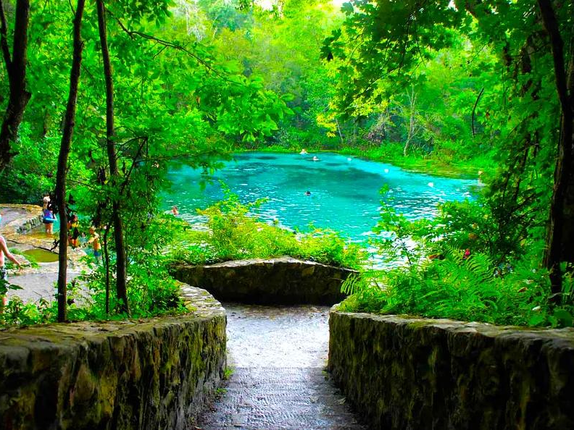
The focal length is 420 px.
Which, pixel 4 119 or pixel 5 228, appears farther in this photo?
pixel 5 228

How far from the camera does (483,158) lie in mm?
4727

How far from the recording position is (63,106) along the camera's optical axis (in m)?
4.10

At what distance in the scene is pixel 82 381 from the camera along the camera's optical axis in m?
1.64

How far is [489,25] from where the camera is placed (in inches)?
130

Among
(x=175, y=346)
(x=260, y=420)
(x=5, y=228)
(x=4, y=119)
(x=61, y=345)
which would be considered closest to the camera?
(x=61, y=345)

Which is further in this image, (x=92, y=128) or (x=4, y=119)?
(x=92, y=128)

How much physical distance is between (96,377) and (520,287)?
2.77 metres

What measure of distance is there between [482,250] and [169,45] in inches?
152

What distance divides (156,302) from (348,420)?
92.5 inches

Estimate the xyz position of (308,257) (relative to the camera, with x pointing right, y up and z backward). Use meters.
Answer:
(0.51, -1.01, -10.08)

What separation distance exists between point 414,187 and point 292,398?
88.6ft

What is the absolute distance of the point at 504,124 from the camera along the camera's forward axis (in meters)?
4.50

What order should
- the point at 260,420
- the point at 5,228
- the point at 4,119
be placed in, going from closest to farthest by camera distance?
the point at 4,119
the point at 260,420
the point at 5,228

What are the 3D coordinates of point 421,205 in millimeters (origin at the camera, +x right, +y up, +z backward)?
(7636, 514, -24052)

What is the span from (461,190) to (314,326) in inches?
895

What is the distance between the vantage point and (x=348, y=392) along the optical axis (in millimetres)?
4580

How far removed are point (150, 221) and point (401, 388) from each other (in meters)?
2.72

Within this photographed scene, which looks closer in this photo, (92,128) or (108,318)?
(108,318)

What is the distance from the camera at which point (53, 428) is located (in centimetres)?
146

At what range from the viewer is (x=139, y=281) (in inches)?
171

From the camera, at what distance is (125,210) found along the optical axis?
12.1 feet

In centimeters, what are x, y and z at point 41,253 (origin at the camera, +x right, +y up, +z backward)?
(-703, -109, -1217)
